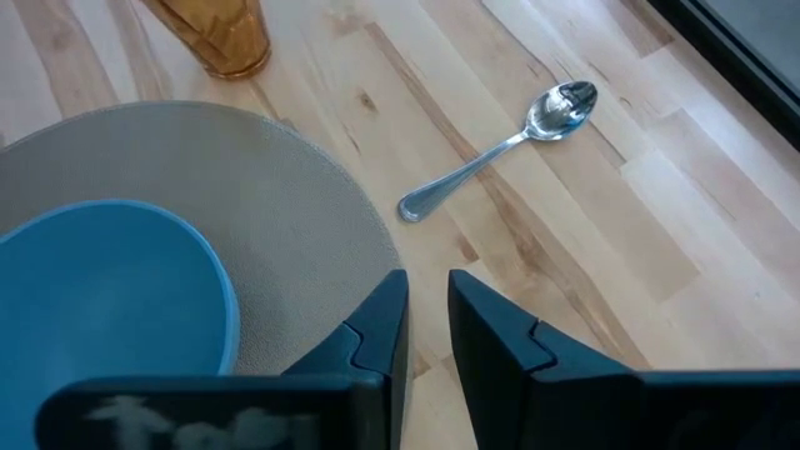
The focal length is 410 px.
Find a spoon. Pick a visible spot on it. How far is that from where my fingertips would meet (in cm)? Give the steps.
Where the fingertips would meet: at (438, 292), depth ≈ 10.9 cm
Spoon: at (559, 110), depth ≈ 31.3 cm
Forward = object depth - fingertip depth = 31.3 - 10.9 = 20.4 cm
Right of the fingertips ≈ 11.3 cm
Down from the fingertips ≈ -10.5 cm
Straight-line distance = √(forward² + right² + down²) = √(20.4² + 11.3² + (-10.5)²) = 25.6 cm
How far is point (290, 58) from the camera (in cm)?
34.4
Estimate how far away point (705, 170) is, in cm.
31.9
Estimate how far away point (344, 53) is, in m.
0.347
